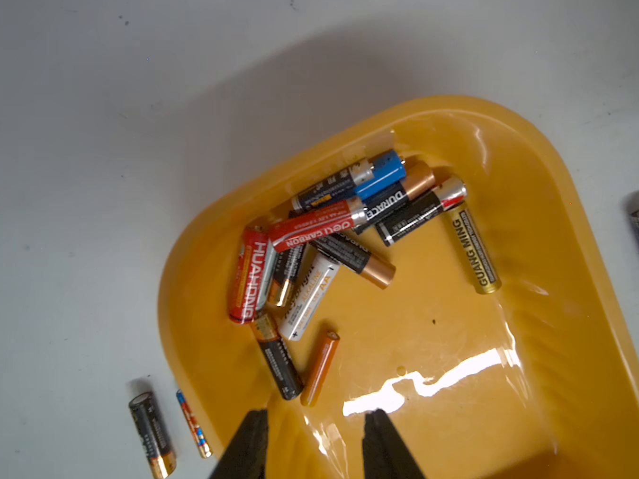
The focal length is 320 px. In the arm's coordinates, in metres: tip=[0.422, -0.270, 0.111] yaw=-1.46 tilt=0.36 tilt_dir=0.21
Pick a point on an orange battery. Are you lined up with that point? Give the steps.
Orange battery: pixel (319, 369)
Where the gripper would land: (323, 316)
Offset right in the image ≈ -0.002 m
Offset up in the image ≈ -0.027 m
Image right, in the arm's axes = (cos(yaw), sin(yaw)) = (cos(-1.46), sin(-1.46)) = (0.111, -0.994)
Image up, in the arm's axes = (-sin(yaw), cos(yaw)) = (0.994, 0.111)
Move = offset right × image right + offset up × image up = -0.002 × (0.111, -0.994) + (-0.027) × (0.994, 0.111) = (-0.027, -0.001) m
New position = tip + move = (0.422, -0.270) + (-0.027, -0.001) = (0.395, -0.271) m
Length of the move = √((-0.027)² + (-0.001)²) = 0.027 m
Lined up (within 0.02 m)? 0.027 ≥ 0.02, so no
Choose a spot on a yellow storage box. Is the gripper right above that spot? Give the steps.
Yellow storage box: pixel (506, 358)
Where the gripper would land: (323, 316)
Offset right in the image ≈ 0.105 m
Offset up in the image ≈ -0.022 m
Image right, in the arm's axes = (cos(yaw), sin(yaw)) = (cos(-1.46), sin(-1.46)) = (0.111, -0.994)
Image up, in the arm's axes = (-sin(yaw), cos(yaw)) = (0.994, 0.111)
Move = offset right × image right + offset up × image up = 0.105 × (0.111, -0.994) + (-0.022) × (0.994, 0.111) = (-0.010, -0.107) m
New position = tip + move = (0.422, -0.270) + (-0.010, -0.107) = (0.412, -0.377) m
Length of the move = √((-0.010)² + (-0.107)²) = 0.107 m
Lined up (within 0.02 m)? 0.107 ≥ 0.02, so no
